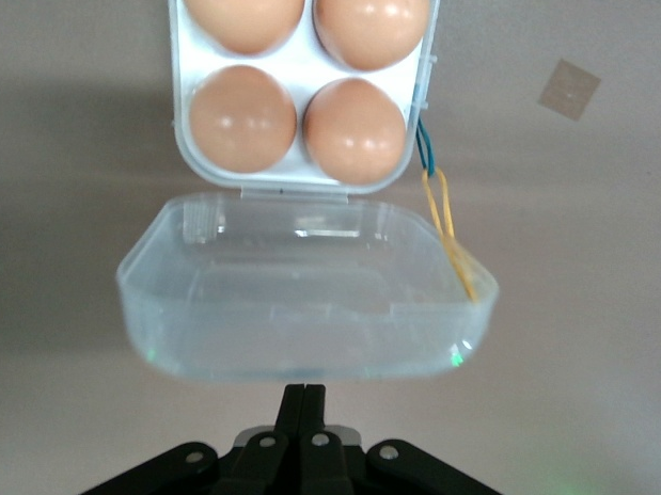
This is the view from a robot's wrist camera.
Locate any eggs with one point.
=> (244, 116)
Report the point-to-point distance between the surface at (95, 275) and the surface at (146, 287). Use cm. A rough figure will do.
=> 10 cm
What is the distance between the camera and the surface at (595, 482)? Use cm. A rough figure will do.
=> 40 cm
